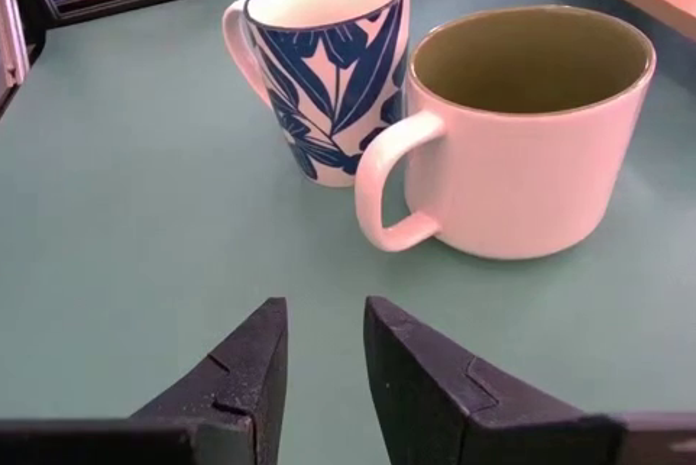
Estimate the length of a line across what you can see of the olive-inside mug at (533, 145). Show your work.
True size ≈ 9.3 cm
Endpoints: (411, 103), (617, 174)
Size in the image = √((617 − 411)² + (174 − 103)²) = 218 px
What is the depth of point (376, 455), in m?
0.186
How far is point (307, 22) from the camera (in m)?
0.267
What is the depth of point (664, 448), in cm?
3.5
